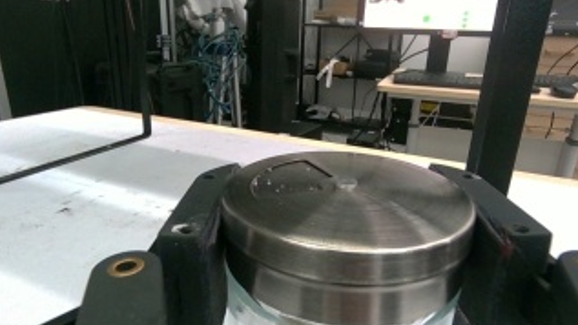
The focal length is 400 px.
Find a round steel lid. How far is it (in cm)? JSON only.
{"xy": [347, 223], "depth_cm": 7.2}
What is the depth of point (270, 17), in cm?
230.7
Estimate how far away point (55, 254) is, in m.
0.231
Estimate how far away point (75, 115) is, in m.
0.561
